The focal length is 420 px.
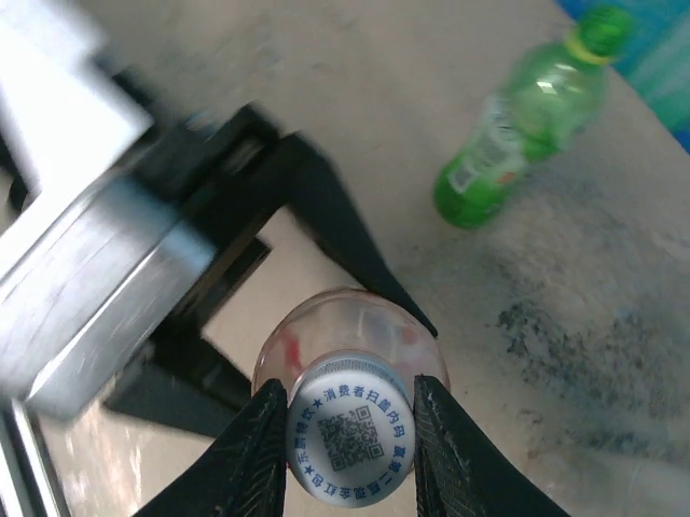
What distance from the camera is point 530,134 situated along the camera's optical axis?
0.278 metres

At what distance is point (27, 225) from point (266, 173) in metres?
0.071

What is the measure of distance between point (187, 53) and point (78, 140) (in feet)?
1.468

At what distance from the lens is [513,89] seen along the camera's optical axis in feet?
0.903

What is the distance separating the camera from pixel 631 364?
0.396 m

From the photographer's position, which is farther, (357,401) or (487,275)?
(487,275)

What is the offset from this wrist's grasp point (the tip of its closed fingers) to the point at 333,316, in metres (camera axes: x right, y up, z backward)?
(-0.005, 0.014, -0.034)

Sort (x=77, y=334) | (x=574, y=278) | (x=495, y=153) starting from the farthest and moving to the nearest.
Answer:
(x=574, y=278) > (x=495, y=153) > (x=77, y=334)

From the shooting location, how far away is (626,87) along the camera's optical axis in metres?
0.512

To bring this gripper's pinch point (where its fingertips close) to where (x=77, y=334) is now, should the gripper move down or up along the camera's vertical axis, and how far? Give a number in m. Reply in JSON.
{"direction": "up", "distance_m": 0.020}

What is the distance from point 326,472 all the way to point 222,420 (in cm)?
8.1

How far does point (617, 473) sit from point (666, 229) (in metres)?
0.259

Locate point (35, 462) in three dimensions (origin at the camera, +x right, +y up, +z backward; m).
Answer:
(-0.236, -0.158, -0.319)

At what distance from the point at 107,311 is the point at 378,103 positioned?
43.5cm

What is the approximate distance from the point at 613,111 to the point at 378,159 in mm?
300

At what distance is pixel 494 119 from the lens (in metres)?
0.296

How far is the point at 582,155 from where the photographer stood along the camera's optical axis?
18.53 inches

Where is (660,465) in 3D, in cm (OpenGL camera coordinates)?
(27.8, -18.5, -36.9)

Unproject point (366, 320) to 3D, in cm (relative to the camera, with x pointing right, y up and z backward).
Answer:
(0.6, -1.9, -12.8)

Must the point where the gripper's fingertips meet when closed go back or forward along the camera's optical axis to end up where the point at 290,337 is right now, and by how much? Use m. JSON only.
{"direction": "forward", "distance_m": 0.035}

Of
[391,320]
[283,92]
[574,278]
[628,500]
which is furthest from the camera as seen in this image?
[283,92]

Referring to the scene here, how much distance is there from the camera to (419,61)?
0.487 meters

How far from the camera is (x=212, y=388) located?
142 mm

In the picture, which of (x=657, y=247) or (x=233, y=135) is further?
(x=657, y=247)

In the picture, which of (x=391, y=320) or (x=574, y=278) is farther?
(x=574, y=278)

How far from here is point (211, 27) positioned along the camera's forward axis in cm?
46.9

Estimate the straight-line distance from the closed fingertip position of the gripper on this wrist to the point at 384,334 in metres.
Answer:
0.033
